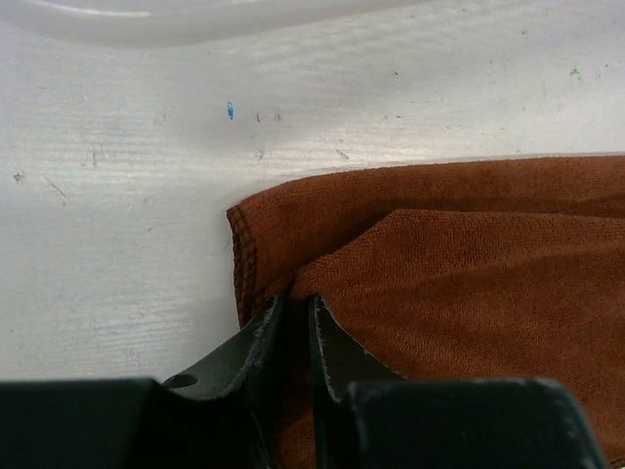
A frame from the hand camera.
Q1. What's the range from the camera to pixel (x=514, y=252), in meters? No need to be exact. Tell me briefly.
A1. From the viewpoint of this photo, pixel (x=514, y=252) is 0.16 m away.

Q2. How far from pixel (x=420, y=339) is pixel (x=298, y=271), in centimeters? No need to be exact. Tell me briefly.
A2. Taking depth into account, pixel (x=298, y=271) and pixel (x=420, y=339) are 6 cm apart.

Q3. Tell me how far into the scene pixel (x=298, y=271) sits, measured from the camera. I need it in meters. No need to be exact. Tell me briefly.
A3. Looking through the camera, pixel (x=298, y=271) is about 0.15 m away.

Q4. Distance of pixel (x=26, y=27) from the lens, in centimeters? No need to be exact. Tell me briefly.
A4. The estimated depth of pixel (x=26, y=27) from the camera is 13 cm.

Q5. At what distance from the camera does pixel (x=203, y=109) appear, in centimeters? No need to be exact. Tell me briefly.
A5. In this image, the depth of pixel (x=203, y=109) is roughly 14 cm.

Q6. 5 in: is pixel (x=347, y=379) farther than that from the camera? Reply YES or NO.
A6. NO

